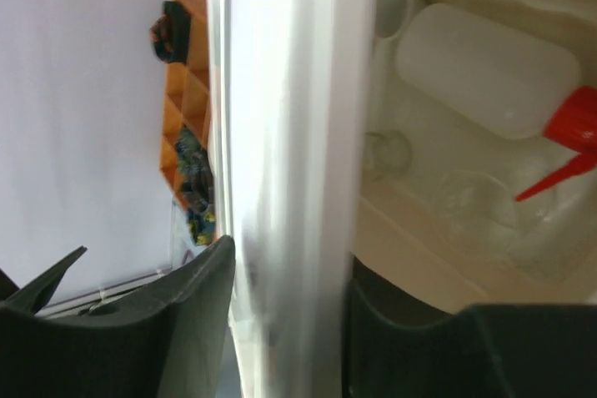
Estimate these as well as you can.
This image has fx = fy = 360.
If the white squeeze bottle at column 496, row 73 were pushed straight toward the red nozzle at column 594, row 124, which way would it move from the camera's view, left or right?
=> right
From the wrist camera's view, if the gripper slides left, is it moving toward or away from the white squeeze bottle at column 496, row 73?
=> away from
